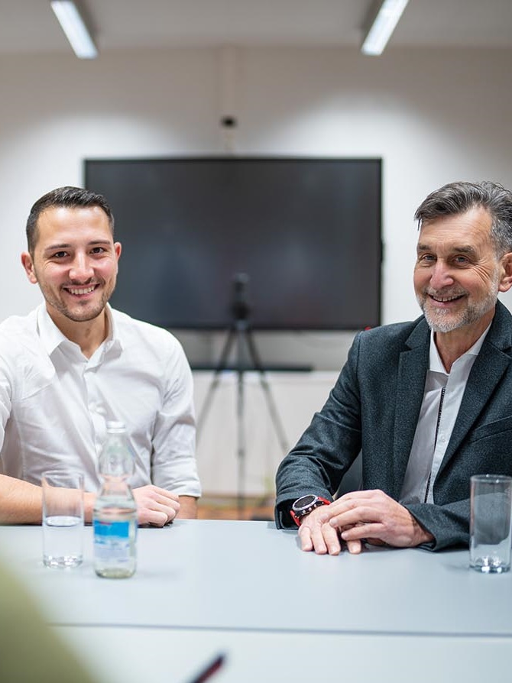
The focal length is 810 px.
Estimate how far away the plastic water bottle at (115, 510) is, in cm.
131.2
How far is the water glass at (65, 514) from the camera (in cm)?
137.4
